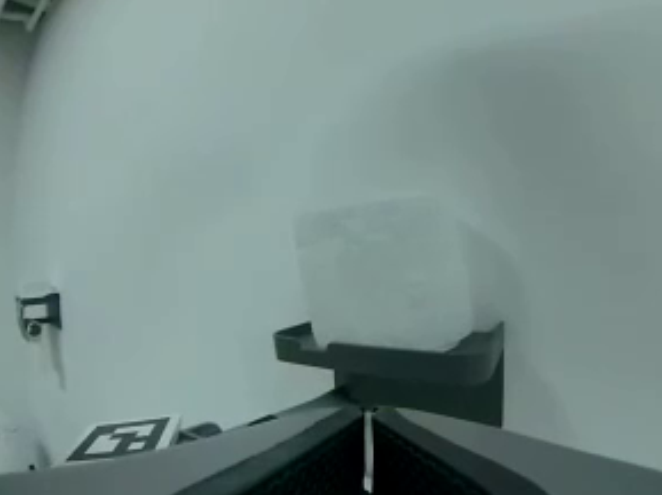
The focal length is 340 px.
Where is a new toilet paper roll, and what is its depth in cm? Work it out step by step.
Location: (381, 271)
Edges: (376, 203), (403, 350)
Apparent size = √((403 − 376)² + (350 − 203)²) = 149 px
Physical size ≈ 9.6 cm
Distance = focal length × physical size / apparent size = 340 × 9.6 / 149 = 21.9 cm
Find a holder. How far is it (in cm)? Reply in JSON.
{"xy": [404, 363], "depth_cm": 20.9}
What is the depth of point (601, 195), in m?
0.235
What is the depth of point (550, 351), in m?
0.246
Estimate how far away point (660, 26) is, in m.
0.211
